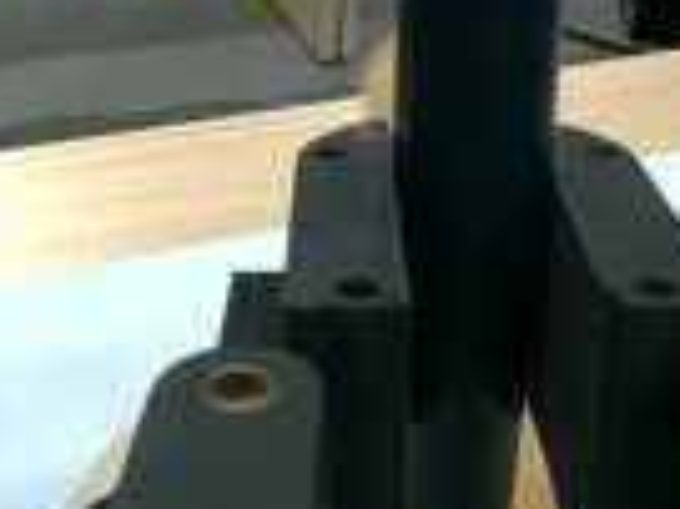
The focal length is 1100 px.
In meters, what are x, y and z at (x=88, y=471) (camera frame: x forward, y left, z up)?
(0.236, 0.053, -0.045)

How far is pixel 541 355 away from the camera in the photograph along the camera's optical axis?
97 mm

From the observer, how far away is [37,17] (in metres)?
1.890

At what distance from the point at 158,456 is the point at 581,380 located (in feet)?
0.113

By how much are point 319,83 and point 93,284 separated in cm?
151.7

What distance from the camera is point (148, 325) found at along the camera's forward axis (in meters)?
0.299

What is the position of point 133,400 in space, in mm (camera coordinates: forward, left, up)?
(277, 51, -35)

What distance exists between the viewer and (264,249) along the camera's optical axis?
327 millimetres

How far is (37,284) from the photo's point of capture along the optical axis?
309 mm

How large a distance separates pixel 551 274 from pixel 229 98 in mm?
1671

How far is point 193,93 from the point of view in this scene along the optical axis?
1.732 meters

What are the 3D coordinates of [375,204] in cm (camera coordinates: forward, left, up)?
(9.0, -0.3, 0.4)

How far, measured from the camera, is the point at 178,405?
70 mm

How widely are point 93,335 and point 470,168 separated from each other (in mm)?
219

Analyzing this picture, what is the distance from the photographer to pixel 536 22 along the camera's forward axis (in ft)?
0.278

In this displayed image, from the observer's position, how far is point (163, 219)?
0.367 m
